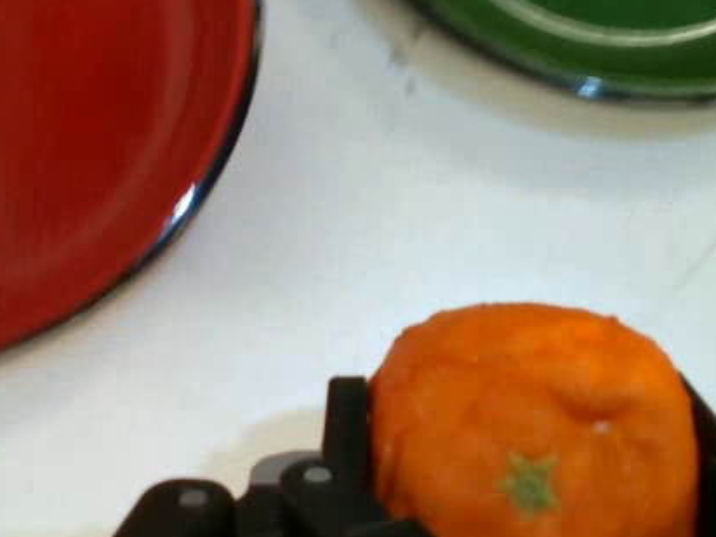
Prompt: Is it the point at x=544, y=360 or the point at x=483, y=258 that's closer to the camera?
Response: The point at x=544, y=360.

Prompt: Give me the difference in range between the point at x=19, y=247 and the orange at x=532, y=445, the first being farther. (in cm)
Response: 19.3 centimeters.

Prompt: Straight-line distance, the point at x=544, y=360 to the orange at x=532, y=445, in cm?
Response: 1.5 centimeters.

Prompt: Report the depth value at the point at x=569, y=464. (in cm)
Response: 14.7 centimeters.

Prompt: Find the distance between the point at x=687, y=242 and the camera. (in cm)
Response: 36.2 centimeters.

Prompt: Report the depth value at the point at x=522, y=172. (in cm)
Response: 36.5 centimeters.

